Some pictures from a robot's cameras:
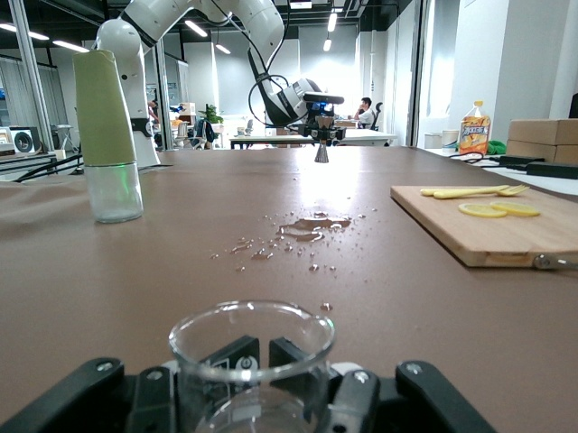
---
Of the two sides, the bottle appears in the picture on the right.
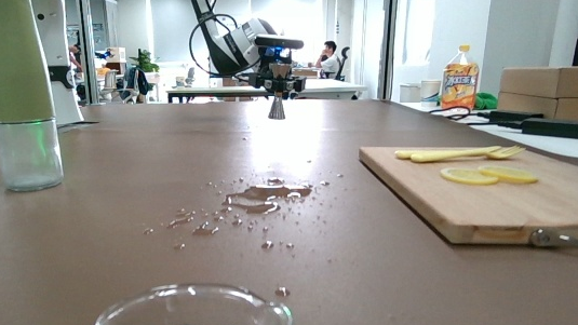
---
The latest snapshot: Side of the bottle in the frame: right.
